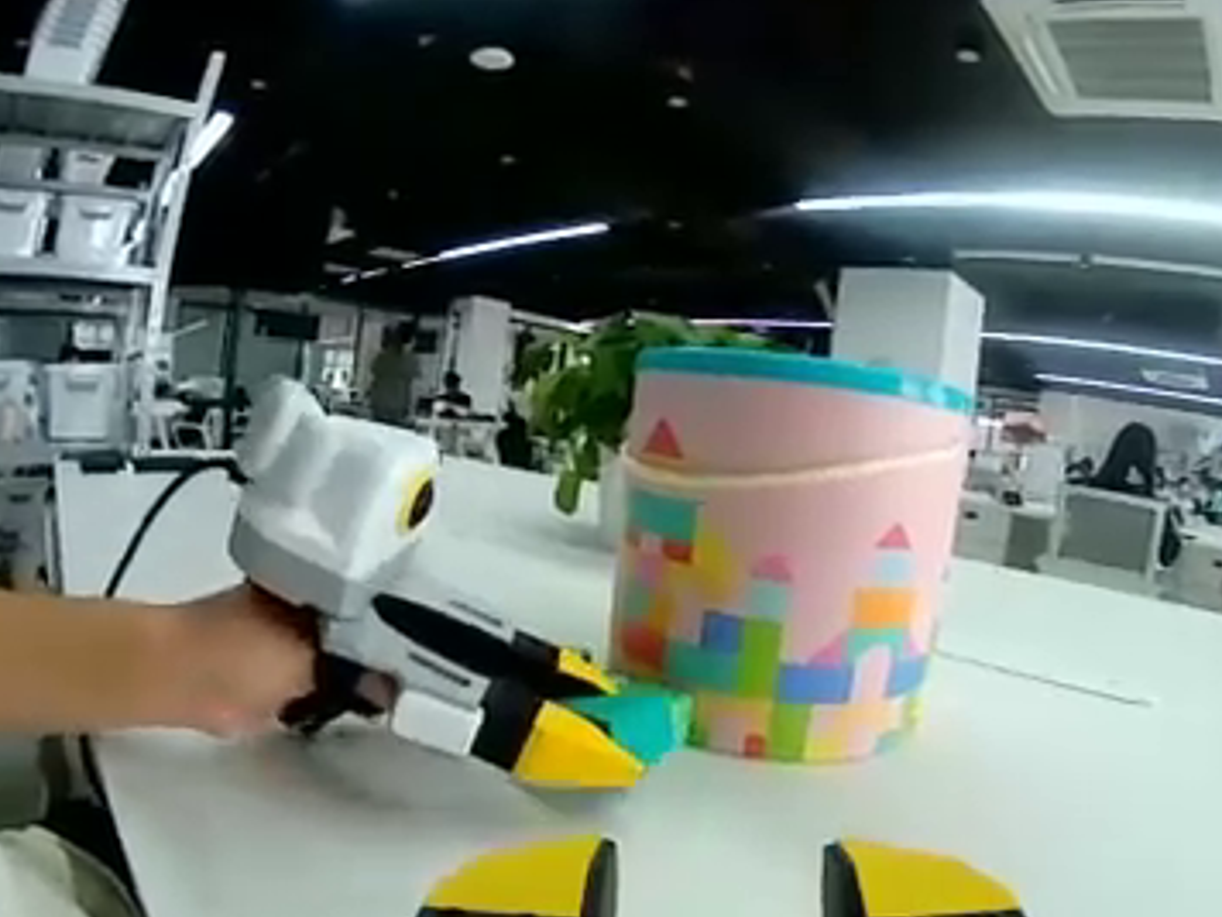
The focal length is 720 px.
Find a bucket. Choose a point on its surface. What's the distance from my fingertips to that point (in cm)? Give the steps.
Where the fingertips would meet: at (748, 811), depth ≈ 12.8 cm
Bucket: at (787, 554), depth ≈ 34.2 cm
Ahead = object depth - fingertip depth = 34.2 - 12.8 = 21.4 cm
Right of the fingertips ≈ 3.6 cm
Down from the fingertips ≈ -3.8 cm
Straight-line distance = √(ahead² + right² + down²) = √(21.4² + 3.6² + (-3.8)²) = 22.0 cm
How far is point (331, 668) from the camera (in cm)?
25.6
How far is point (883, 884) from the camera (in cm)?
9.2
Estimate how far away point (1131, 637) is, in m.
0.708
